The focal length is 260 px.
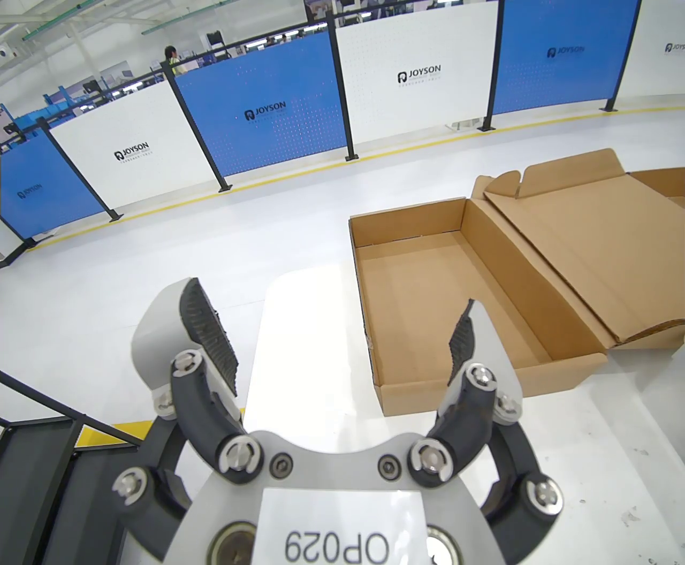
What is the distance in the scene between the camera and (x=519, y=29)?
1.923 m

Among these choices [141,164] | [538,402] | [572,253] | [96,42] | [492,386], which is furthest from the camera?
[96,42]

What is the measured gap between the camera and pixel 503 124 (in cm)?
242.9

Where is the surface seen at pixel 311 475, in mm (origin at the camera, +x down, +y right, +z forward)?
(44, -4, 58)

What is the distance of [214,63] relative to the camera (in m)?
1.976

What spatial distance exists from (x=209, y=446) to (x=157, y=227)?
9.530 ft

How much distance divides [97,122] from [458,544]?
340.3 centimetres

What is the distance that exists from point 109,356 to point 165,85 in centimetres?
219.7

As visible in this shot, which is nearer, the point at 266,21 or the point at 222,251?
the point at 222,251

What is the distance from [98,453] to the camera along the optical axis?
846mm

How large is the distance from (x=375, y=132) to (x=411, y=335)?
264.5 centimetres

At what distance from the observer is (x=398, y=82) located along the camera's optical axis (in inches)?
86.17

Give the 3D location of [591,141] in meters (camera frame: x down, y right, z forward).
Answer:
(-1.198, 2.161, 1.921)

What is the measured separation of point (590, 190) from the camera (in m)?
0.401

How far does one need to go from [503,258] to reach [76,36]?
5.370 metres

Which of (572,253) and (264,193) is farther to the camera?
(264,193)

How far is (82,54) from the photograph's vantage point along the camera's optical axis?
2.940 metres

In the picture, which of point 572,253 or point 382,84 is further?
point 382,84

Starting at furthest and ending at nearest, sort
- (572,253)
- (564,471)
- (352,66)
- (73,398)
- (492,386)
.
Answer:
(352,66) > (73,398) > (572,253) > (564,471) > (492,386)

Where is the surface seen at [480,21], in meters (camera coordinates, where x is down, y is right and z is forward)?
(-2.182, 1.230, 1.898)

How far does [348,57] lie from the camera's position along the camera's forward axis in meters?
2.045

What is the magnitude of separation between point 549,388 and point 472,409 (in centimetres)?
26.2

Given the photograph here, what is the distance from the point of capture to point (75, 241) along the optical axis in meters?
2.623
